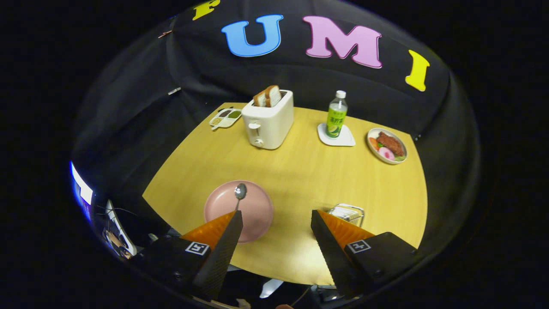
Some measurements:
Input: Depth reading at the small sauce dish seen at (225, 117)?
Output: 68.1 cm.
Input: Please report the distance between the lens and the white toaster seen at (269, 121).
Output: 39.3 cm.
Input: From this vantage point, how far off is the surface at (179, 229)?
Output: 30.1 cm.
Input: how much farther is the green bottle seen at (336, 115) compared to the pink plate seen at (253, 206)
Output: 6.0 cm.
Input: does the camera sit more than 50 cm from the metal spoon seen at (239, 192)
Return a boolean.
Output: False
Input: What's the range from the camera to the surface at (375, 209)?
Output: 30.6 cm.
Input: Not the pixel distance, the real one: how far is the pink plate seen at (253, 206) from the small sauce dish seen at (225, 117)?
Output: 55.9 cm.
